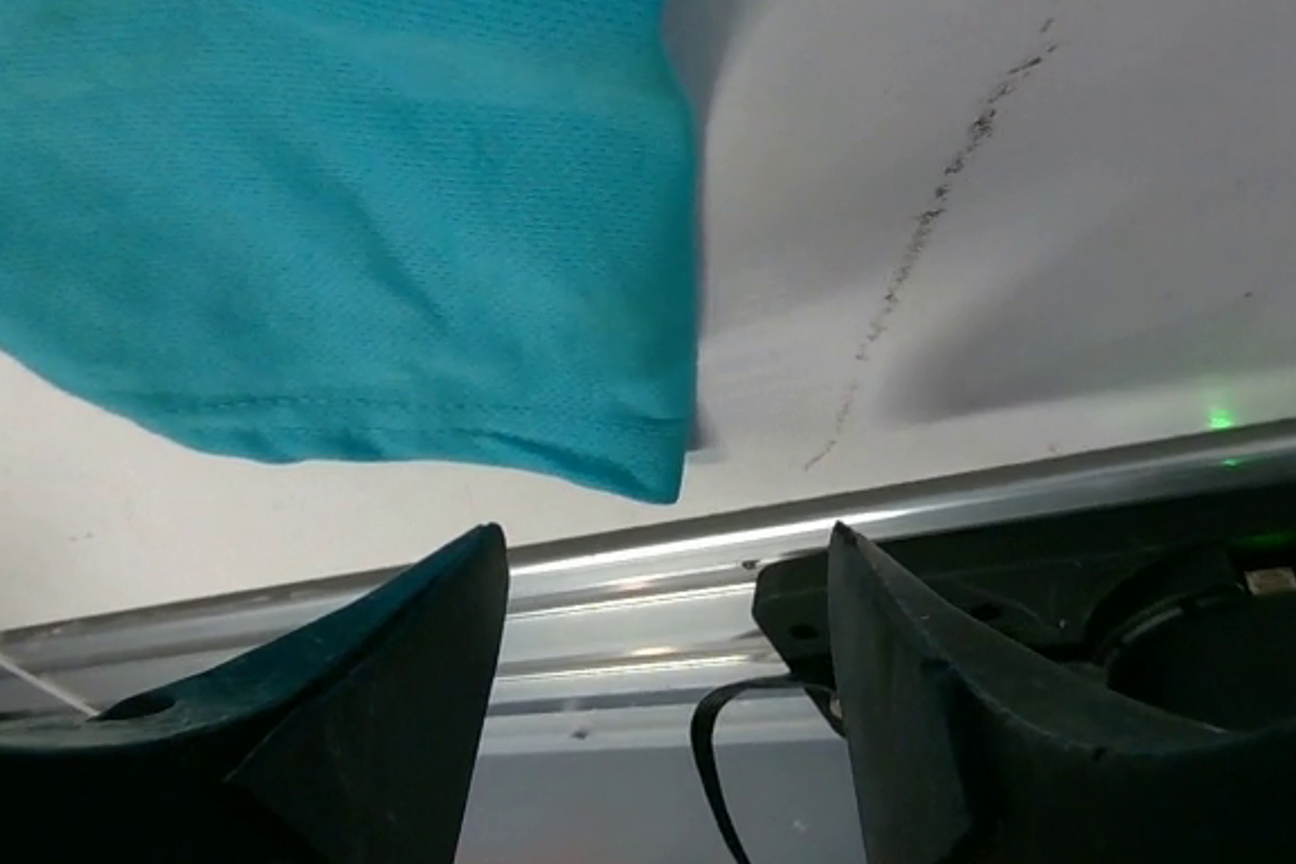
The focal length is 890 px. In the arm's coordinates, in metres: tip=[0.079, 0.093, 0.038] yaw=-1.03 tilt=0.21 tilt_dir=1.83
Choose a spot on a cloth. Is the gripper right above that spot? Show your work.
Cloth: at (329, 181)
Spot straight below the gripper: (701, 419)
Offset right in the image ≈ -0.061 m
Offset up in the image ≈ 0.046 m
Image right, in the arm's axes = (cos(yaw), sin(yaw)) = (cos(-1.03), sin(-1.03)) = (0.515, -0.857)
Image up, in the arm's axes = (-sin(yaw), cos(yaw)) = (0.857, 0.515)
Move = offset right × image right + offset up × image up = -0.061 × (0.515, -0.857) + 0.046 × (0.857, 0.515) = (0.008, 0.076) m
Target = tip + move = (0.079, 0.093) + (0.008, 0.076) = (0.087, 0.169) m
Distance to move = √(0.008² + 0.076²) = 0.076 m
Lined up (within 0.02 m)? 0.076 ≥ 0.02, so no
